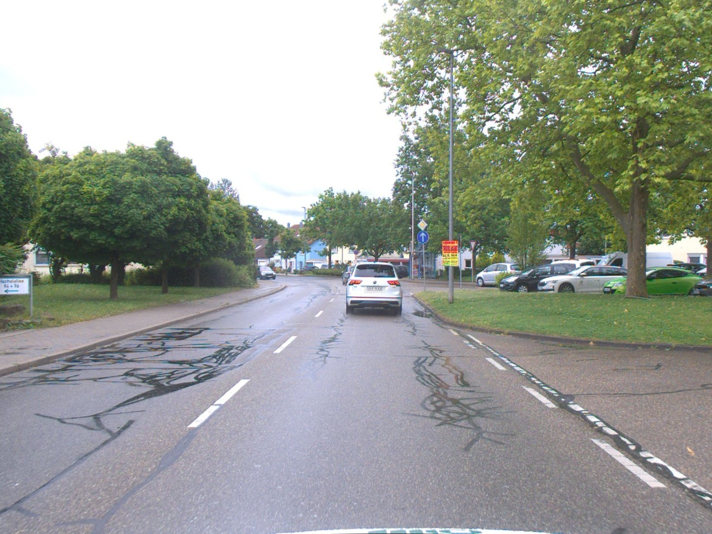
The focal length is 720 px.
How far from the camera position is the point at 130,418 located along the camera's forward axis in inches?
303

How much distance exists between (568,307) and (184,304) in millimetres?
15036

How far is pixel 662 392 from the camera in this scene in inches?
361

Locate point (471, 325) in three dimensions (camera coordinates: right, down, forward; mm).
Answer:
(2946, 1439, 18289)

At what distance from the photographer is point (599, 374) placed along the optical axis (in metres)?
10.7

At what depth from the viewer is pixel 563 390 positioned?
927 centimetres

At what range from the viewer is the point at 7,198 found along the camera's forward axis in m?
18.8

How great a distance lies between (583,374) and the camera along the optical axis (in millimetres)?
10542

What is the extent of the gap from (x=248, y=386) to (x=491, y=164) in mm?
20083

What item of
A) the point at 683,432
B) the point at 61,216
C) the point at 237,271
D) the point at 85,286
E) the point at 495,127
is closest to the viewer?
the point at 683,432

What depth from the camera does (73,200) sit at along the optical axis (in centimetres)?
2476

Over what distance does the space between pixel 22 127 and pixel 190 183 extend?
25.5ft

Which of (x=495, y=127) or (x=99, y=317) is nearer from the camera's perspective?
(x=99, y=317)

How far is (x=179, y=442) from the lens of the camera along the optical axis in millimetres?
6582

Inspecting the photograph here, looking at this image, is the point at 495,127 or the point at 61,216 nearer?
the point at 61,216

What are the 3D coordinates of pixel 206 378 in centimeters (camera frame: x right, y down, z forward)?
(-214, 152, 1039)

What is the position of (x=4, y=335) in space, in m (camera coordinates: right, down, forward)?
(-7.75, 1.44, 16.24)

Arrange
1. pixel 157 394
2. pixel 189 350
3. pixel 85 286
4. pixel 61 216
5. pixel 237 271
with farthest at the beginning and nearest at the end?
pixel 237 271 > pixel 85 286 > pixel 61 216 > pixel 189 350 > pixel 157 394

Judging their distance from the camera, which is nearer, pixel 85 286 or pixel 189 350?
pixel 189 350

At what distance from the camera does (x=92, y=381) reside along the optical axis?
10.3 meters

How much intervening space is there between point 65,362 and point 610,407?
940cm

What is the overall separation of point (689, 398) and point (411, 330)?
9.42 m

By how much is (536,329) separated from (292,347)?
19.6 ft
